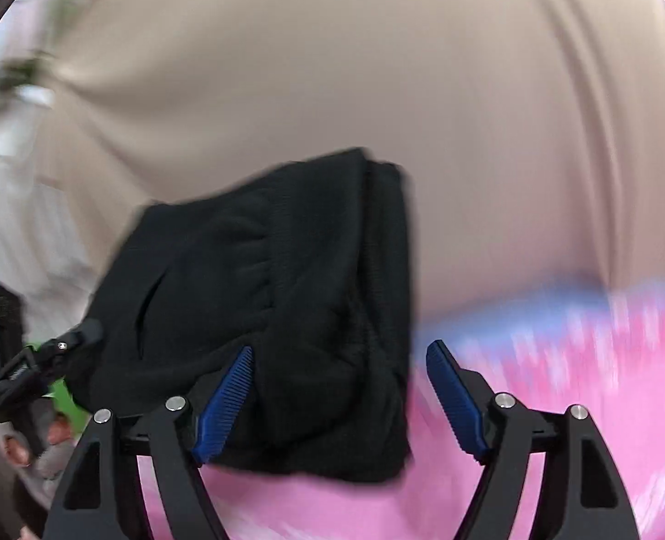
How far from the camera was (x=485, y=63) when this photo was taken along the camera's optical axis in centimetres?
21.5

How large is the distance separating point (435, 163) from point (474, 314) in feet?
0.906

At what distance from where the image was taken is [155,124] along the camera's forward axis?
13.76 inches

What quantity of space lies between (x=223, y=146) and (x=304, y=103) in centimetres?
13.2

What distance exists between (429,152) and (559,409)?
1.227ft

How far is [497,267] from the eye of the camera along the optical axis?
0.357 metres

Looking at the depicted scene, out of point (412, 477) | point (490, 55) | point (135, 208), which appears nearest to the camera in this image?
point (490, 55)

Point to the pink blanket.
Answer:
(547, 406)

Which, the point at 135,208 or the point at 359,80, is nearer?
the point at 359,80

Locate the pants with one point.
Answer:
(273, 315)

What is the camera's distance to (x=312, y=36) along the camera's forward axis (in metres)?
0.241

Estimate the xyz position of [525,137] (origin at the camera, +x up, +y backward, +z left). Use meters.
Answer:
(0.157, -0.247, -0.225)

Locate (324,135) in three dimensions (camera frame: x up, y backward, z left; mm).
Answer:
(159, -307, 10)

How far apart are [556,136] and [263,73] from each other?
367 mm

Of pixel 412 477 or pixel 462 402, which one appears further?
pixel 412 477

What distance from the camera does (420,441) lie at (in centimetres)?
32.5

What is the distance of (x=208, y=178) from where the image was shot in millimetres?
382

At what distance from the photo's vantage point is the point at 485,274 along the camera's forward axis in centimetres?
36.6

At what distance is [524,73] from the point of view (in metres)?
0.205
